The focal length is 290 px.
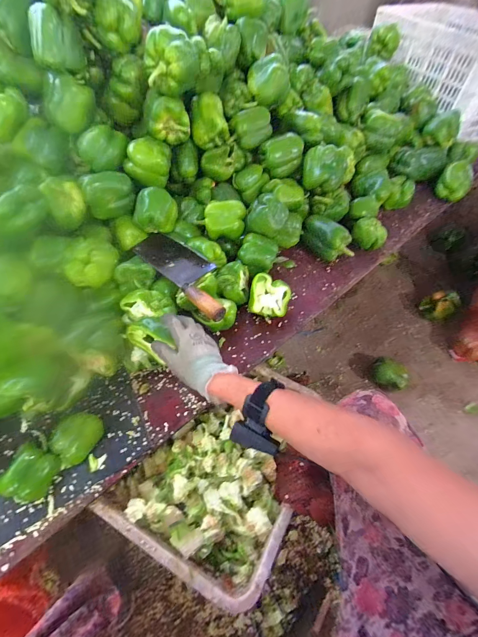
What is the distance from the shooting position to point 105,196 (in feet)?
2.00

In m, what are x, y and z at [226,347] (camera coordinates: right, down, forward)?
(-0.027, 0.061, 0.620)

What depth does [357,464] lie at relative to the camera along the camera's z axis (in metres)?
0.32

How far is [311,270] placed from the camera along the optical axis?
2.419 feet

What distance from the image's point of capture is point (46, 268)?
558 mm

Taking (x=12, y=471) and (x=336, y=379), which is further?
(x=336, y=379)

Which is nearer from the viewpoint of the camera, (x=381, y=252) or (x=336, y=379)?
(x=381, y=252)

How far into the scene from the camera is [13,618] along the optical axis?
54.5 cm

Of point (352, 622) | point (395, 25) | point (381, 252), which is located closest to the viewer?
point (352, 622)

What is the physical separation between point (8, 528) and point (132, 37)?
0.92 m

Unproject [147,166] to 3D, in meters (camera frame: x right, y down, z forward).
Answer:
(-0.201, -0.334, 0.640)

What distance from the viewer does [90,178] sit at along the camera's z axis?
0.58 metres

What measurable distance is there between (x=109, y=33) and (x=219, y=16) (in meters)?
0.26

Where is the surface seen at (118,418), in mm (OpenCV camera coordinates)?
(-223, 184, 538)

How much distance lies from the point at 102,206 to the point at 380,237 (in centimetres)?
66.4

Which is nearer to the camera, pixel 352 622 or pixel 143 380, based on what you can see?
pixel 352 622

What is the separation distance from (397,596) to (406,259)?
3.956 feet

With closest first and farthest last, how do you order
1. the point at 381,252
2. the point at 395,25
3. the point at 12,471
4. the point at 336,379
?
1. the point at 12,471
2. the point at 381,252
3. the point at 336,379
4. the point at 395,25

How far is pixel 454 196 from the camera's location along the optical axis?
0.92m

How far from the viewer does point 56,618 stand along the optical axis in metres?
0.38

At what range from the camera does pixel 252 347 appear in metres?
0.62

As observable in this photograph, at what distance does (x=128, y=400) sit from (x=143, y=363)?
0.07 m

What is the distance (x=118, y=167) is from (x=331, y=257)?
0.53m
